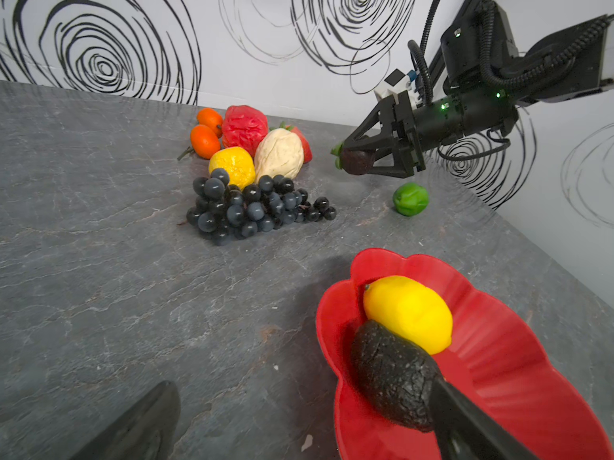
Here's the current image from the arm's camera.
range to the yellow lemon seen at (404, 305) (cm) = 23.2
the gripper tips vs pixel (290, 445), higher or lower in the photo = higher
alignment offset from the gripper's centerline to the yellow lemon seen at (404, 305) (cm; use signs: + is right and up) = (8.6, -6.5)
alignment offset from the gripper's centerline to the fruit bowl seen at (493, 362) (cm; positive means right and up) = (19.8, -14.6)
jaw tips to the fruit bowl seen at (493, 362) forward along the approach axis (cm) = 13.1
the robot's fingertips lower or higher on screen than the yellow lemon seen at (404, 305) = lower
